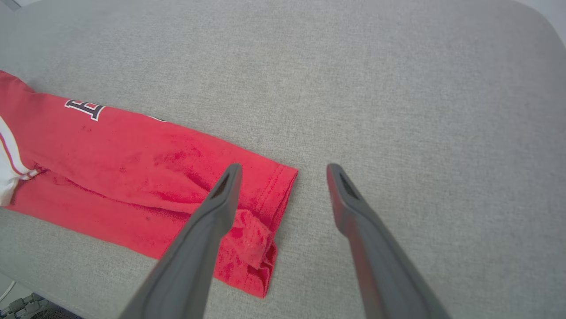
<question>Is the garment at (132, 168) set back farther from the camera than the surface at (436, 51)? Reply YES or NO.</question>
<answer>NO</answer>
